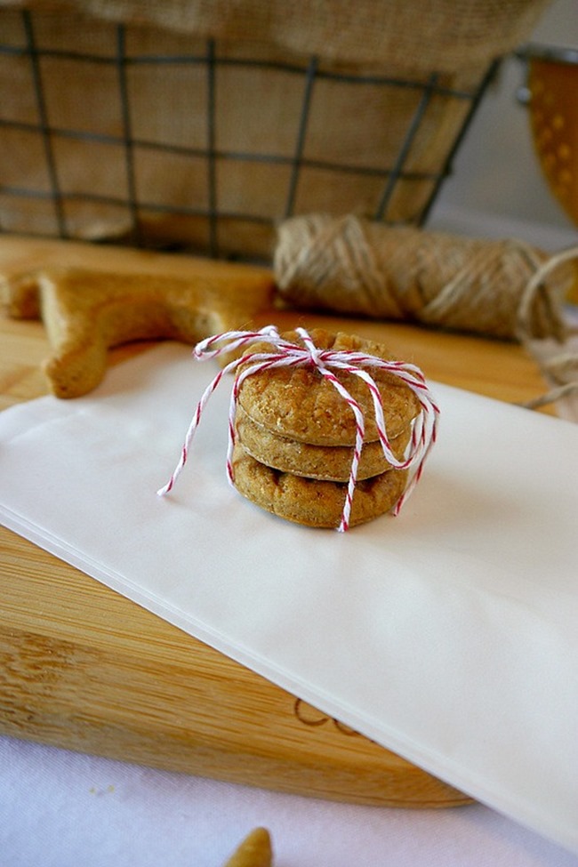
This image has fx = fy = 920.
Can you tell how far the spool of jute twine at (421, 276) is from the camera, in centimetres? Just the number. 39.2
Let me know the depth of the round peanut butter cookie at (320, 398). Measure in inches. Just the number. 9.8
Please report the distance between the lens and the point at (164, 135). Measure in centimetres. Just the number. 43.1
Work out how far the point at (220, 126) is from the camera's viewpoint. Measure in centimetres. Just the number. 42.6
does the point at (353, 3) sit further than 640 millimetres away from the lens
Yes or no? No
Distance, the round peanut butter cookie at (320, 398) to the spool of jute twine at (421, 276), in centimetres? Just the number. 16.1
